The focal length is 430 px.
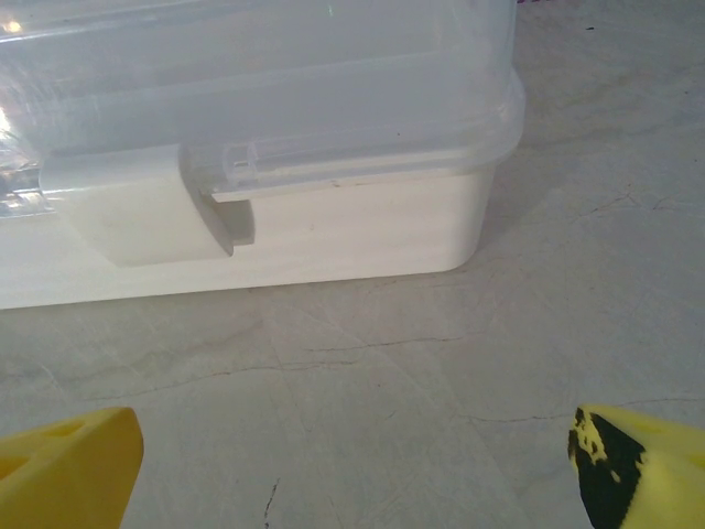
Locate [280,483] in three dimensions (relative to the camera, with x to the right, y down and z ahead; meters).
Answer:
(-0.023, 0.076, 0.150)

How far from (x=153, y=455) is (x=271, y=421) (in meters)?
0.046

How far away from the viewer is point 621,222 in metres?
0.204

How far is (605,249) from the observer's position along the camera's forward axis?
19.5cm

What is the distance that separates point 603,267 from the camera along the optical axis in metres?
0.190

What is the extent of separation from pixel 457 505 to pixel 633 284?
11.9 centimetres

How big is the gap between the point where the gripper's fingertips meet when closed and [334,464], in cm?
6.9

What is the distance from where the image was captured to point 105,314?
0.204m

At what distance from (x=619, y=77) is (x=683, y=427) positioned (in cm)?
27.4

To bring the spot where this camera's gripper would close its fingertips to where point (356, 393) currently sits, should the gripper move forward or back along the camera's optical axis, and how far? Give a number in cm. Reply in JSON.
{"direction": "forward", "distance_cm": 7.4}

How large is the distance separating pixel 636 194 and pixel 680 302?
0.210 ft

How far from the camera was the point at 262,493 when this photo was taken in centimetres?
14.9

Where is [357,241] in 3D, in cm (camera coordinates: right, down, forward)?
(0.4, -1.0, 17.2)

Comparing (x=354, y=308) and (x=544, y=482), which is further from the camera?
(x=354, y=308)

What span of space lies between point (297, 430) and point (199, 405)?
0.042m

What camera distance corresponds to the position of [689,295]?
17.6 centimetres

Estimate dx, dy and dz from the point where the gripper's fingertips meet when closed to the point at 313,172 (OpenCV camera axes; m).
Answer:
(-0.013, -0.066, 0.048)

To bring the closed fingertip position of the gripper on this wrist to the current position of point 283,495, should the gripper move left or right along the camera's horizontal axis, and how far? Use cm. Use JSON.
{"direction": "left", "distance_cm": 2.3}

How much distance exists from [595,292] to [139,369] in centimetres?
19.7

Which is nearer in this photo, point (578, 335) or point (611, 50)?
point (578, 335)

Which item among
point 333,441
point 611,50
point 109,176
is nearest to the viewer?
point 109,176

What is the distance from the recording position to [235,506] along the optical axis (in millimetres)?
147

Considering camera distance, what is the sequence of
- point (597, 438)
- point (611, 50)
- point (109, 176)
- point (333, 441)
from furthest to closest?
1. point (611, 50)
2. point (333, 441)
3. point (109, 176)
4. point (597, 438)

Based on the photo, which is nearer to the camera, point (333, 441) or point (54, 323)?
point (333, 441)

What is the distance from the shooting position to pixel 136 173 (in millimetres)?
133

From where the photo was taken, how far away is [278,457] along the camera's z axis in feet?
0.510

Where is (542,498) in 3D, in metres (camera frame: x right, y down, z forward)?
(0.063, 0.075, 0.138)
